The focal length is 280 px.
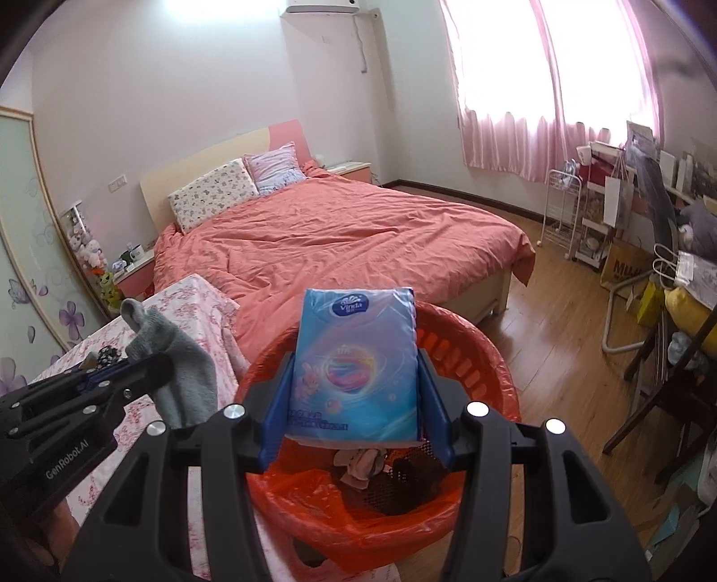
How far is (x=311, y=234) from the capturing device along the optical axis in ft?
4.008

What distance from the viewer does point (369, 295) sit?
0.128 metres

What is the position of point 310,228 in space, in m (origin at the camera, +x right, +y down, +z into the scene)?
(-0.221, -0.304, 1.281)

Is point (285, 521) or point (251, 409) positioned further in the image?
point (285, 521)

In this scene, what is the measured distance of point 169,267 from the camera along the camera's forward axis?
124.1cm

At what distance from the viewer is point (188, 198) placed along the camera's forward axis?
1730mm

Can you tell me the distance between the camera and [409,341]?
0.113 metres

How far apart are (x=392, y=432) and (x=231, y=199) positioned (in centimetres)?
216.9

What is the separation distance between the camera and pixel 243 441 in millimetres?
67

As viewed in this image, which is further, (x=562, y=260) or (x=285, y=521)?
(x=562, y=260)

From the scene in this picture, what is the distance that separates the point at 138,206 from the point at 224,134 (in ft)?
3.138

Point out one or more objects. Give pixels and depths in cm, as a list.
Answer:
- blue tissue pack (354,363): 10.9 cm
- orange basket (489,358): 24.4 cm

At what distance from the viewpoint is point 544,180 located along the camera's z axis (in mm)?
1640

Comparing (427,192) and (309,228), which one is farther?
(427,192)

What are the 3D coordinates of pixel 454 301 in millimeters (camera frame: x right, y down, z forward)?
(342, 33, 931)

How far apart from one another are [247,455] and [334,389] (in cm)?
4.6

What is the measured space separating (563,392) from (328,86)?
118.80 inches

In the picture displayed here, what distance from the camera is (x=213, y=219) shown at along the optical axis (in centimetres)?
176.4
